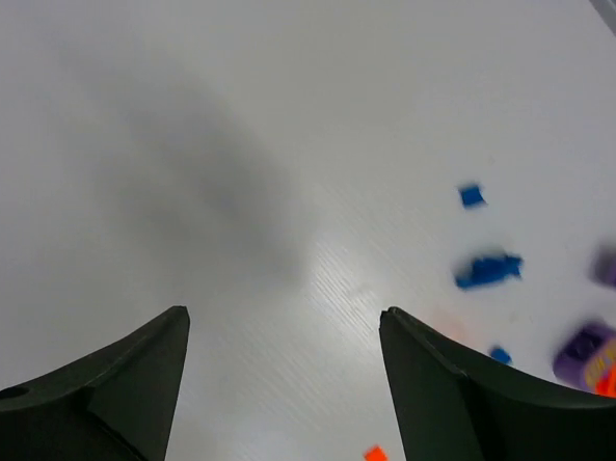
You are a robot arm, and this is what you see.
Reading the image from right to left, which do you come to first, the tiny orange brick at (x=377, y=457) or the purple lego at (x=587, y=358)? The purple lego.
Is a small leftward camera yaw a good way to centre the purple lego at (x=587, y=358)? No.
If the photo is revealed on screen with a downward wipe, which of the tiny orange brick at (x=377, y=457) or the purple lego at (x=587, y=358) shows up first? The purple lego.
